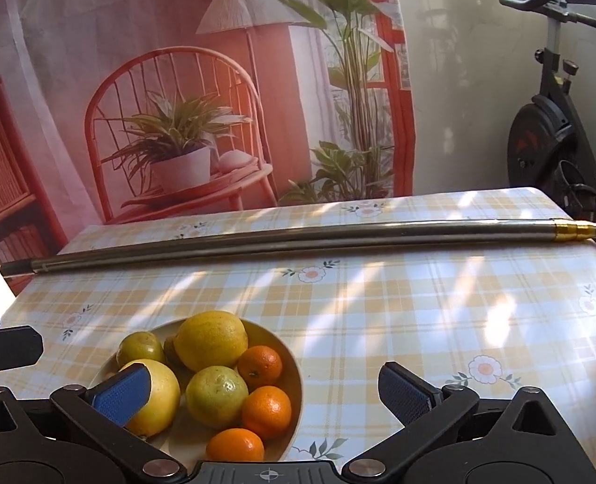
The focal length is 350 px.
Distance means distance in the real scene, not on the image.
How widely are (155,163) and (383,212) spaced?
50.9 centimetres

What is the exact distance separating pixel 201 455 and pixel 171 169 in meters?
0.657

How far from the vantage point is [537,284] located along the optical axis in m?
0.321

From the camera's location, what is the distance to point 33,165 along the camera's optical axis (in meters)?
0.579

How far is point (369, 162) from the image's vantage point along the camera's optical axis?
99.9 cm

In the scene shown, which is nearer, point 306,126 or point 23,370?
point 23,370

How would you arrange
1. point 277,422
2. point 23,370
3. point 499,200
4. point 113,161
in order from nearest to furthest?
point 277,422 → point 23,370 → point 499,200 → point 113,161

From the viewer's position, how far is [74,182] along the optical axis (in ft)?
2.136

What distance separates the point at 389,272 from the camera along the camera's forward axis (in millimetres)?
382

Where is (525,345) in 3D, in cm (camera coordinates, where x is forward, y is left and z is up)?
(26.0, -21.1, -8.6)

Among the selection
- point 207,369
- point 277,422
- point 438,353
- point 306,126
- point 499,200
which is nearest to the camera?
point 277,422

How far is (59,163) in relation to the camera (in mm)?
614

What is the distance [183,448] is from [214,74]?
724 mm

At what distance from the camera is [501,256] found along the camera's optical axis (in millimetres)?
373

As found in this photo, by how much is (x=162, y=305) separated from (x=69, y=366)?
136mm

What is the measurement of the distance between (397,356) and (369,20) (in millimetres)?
898

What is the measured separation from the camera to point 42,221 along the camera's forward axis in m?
0.631

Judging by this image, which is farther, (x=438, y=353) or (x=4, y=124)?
(x=4, y=124)

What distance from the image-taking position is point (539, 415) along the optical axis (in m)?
0.066

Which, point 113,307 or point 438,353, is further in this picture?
point 113,307

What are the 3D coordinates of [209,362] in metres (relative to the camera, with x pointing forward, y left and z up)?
(0.263, 0.070, -0.096)

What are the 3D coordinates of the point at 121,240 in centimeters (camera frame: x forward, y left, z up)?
(56.5, 31.1, 0.8)

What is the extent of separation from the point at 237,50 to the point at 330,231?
1.751ft
